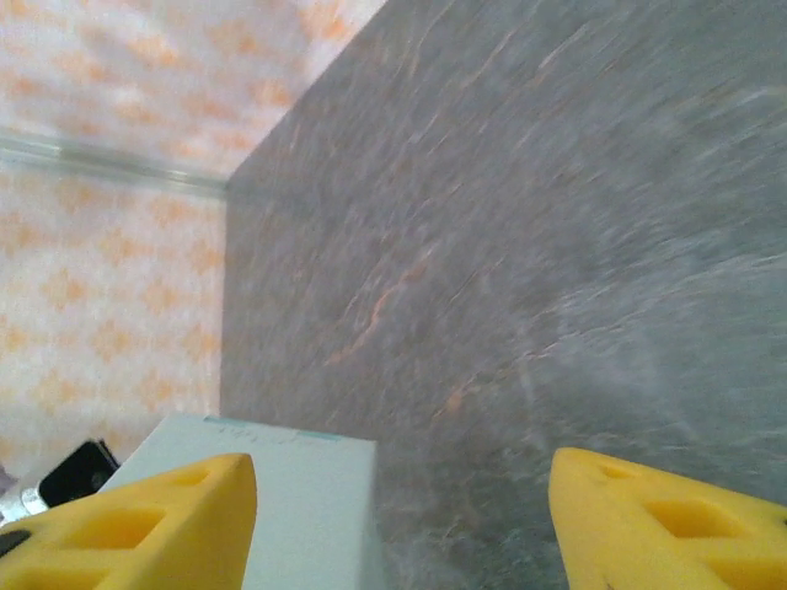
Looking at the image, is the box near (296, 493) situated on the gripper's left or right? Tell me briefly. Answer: Hmm, left.
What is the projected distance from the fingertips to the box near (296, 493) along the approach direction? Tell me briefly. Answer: About 7.0 cm along the axis.
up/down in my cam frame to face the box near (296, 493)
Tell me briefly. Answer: That's a move down.
